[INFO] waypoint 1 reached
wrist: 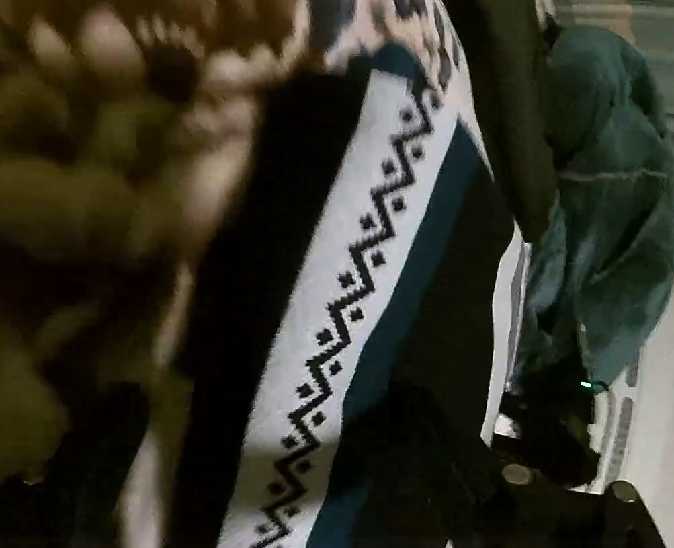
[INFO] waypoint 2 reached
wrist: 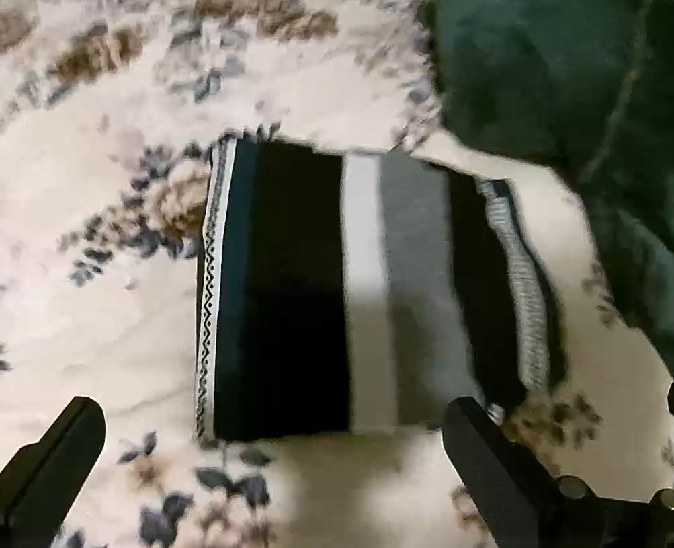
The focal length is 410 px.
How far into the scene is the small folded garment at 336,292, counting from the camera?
Roughly 0.285 m.
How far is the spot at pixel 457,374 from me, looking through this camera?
Roughly 0.292 m.
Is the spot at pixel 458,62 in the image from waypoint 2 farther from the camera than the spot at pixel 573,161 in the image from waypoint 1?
No.
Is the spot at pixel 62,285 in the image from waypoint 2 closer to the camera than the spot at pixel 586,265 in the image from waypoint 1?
Yes.
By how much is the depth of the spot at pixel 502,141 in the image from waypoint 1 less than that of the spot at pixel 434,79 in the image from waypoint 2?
0.212 m.
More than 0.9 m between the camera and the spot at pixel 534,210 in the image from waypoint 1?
No.
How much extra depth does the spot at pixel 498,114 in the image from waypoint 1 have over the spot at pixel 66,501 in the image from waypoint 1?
Roughly 0.259 m.
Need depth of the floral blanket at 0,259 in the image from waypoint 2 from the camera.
Roughly 0.316 m.
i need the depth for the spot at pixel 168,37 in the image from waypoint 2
Roughly 0.524 m.
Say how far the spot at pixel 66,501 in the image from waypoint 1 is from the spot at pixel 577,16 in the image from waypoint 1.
Roughly 1.636 m.
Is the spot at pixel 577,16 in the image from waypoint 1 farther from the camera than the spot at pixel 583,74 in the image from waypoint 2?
Yes.
